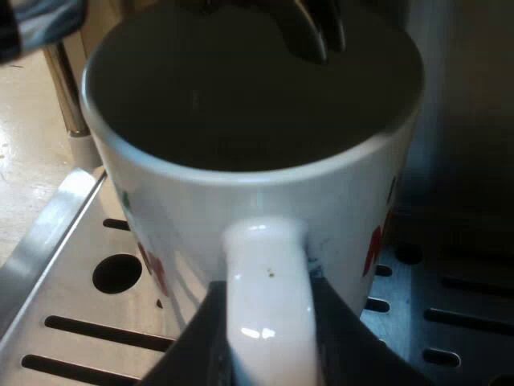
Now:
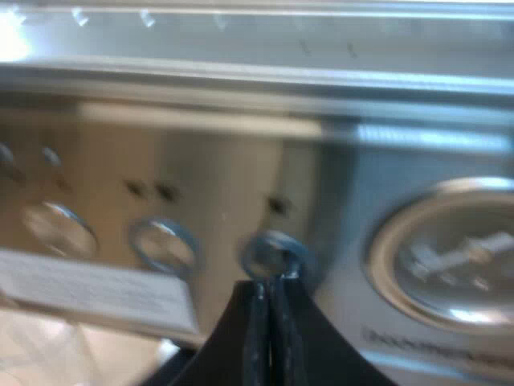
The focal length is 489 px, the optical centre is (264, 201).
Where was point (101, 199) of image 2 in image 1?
out of view
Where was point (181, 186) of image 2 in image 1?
out of view
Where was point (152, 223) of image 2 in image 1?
out of view
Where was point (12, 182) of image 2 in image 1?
out of view
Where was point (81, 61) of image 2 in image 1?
out of view
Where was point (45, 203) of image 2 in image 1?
out of view
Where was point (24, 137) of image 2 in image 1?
out of view
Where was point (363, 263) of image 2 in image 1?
out of view
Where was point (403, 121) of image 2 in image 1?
out of view
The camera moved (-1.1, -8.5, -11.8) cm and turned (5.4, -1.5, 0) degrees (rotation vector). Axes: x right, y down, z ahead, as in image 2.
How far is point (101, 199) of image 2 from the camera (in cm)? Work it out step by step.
In image 1: out of view, so can't triangulate
Depth by eye: about 12.4 cm
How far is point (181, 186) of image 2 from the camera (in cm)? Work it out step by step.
In image 1: out of view, so can't triangulate
Depth by eye: about 11.4 cm
